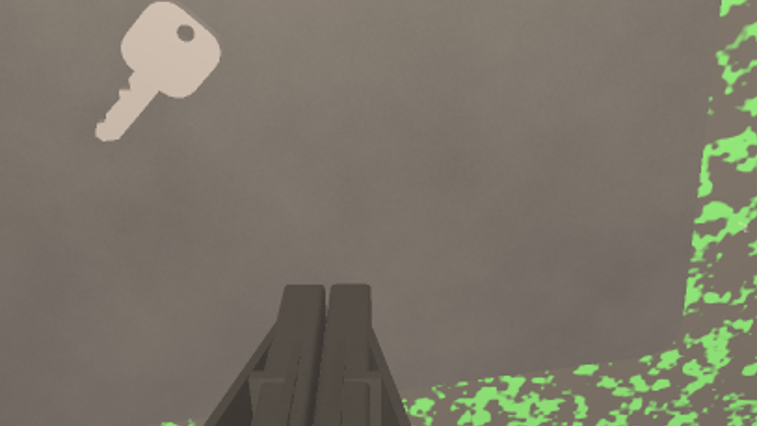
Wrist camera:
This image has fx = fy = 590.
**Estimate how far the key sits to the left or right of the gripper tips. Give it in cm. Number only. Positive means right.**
-4.2

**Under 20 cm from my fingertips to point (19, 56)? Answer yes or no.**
yes

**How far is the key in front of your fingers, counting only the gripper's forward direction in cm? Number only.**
4.3

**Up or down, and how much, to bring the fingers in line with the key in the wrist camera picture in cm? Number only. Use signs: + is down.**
-4.1

